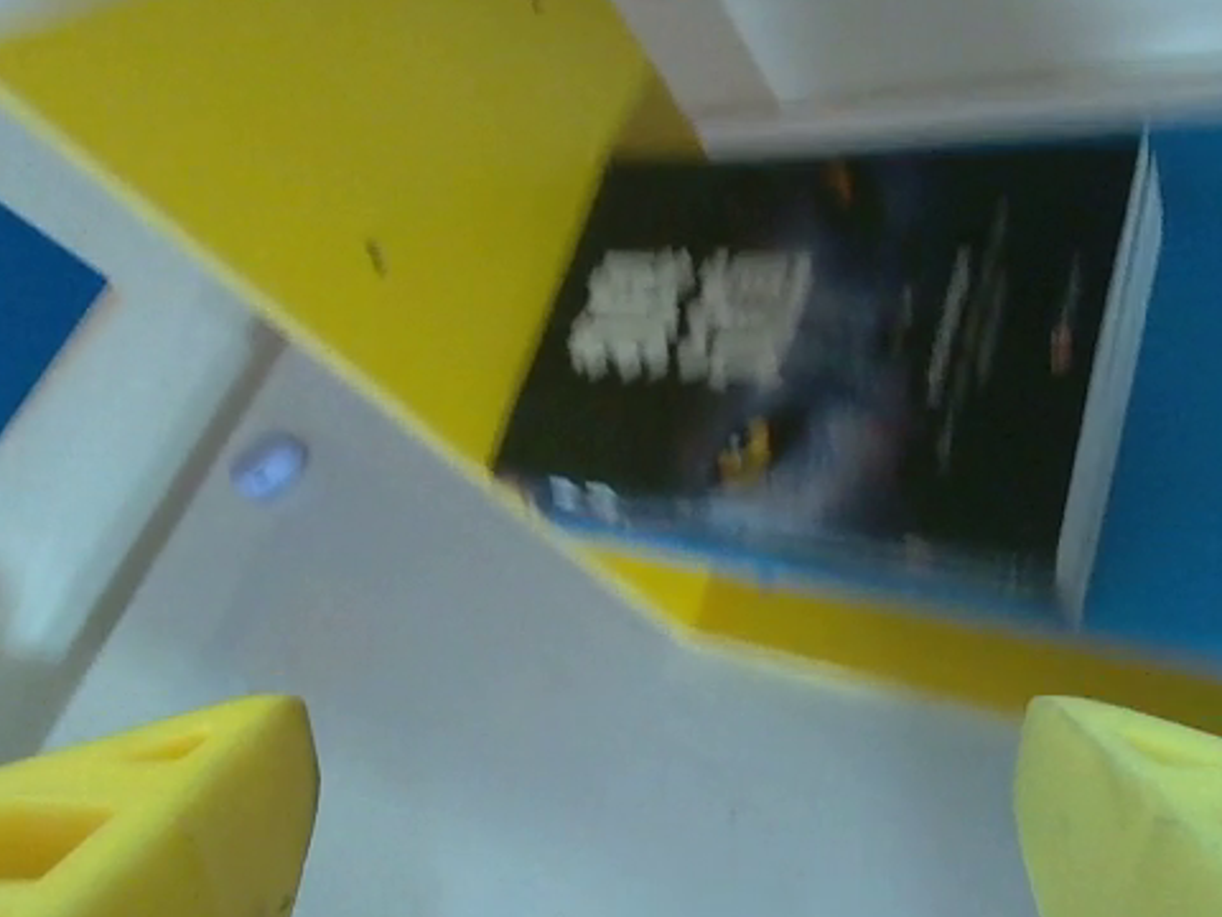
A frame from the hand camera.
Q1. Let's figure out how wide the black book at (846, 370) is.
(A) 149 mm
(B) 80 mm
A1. A

